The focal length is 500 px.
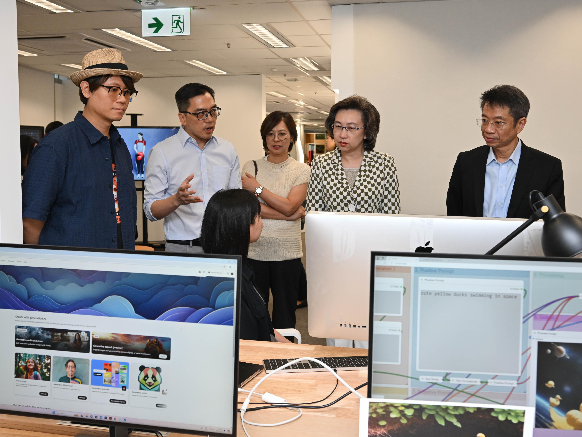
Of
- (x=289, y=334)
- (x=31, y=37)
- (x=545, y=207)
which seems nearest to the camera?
(x=545, y=207)

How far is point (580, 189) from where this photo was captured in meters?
4.84

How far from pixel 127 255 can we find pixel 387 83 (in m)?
4.57

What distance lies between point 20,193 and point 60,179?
426mm

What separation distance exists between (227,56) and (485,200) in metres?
6.43

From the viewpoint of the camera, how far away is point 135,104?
10.5 meters

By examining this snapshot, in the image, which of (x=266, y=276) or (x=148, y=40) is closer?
(x=266, y=276)

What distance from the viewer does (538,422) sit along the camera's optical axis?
0.99m

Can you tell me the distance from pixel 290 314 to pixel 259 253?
0.46 meters

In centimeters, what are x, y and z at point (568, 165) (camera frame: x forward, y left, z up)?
(484, -265, 51)

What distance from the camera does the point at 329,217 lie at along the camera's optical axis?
1.39m

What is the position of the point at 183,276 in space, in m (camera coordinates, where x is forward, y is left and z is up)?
(1.01, 0.22, -0.12)

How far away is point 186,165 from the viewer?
290 cm

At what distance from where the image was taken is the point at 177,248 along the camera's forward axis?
281 cm

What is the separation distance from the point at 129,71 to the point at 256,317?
1.29 metres

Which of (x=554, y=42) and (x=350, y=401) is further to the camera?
(x=554, y=42)

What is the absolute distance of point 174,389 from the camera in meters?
1.00

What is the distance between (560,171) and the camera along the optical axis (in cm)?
257

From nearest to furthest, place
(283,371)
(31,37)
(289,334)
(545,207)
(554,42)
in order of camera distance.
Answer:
(545,207) < (283,371) < (289,334) < (554,42) < (31,37)

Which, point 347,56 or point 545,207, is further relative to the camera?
point 347,56

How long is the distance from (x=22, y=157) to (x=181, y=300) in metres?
4.72

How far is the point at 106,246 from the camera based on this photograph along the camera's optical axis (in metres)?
2.22

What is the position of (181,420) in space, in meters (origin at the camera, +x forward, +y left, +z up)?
(1.00, 0.22, -0.41)
